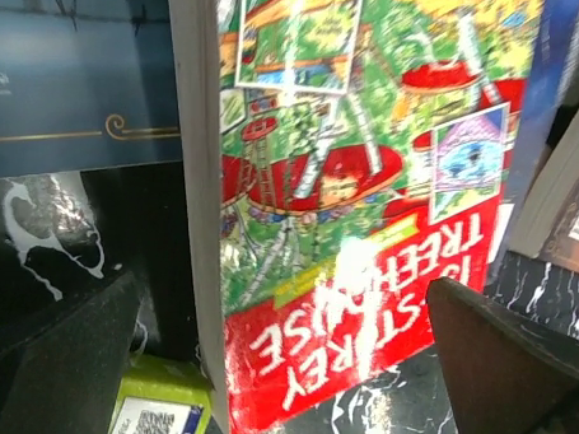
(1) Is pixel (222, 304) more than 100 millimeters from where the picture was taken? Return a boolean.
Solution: True
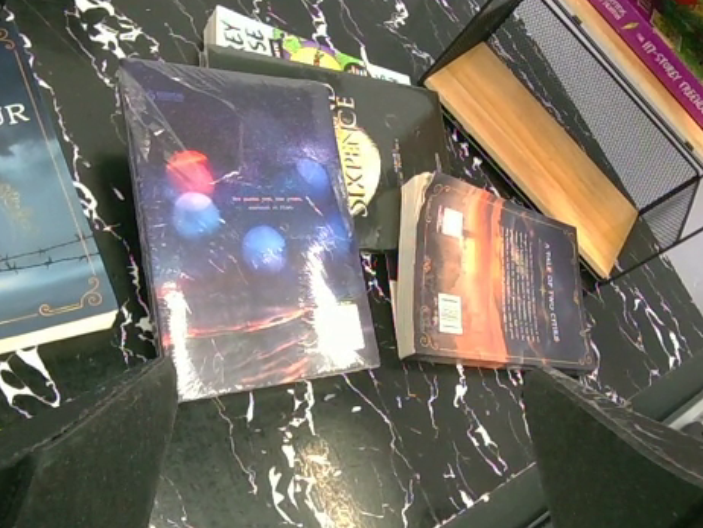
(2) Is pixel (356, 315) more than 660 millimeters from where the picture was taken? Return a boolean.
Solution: False
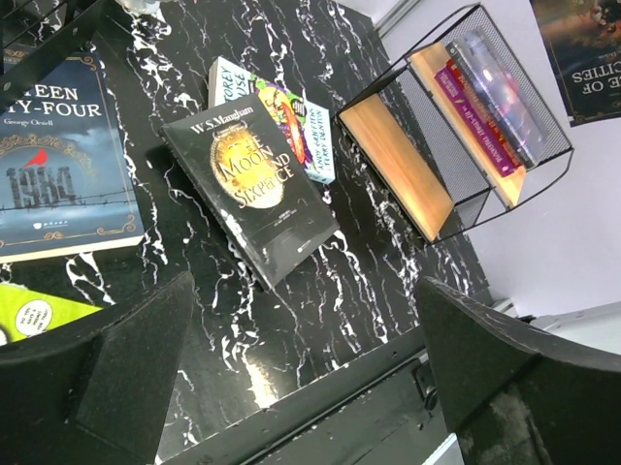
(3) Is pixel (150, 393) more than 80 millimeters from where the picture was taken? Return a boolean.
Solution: True
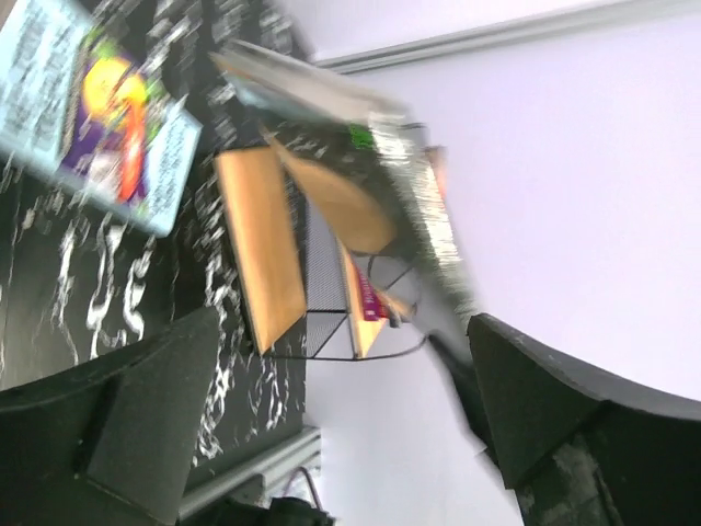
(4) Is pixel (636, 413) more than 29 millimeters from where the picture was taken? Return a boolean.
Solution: True
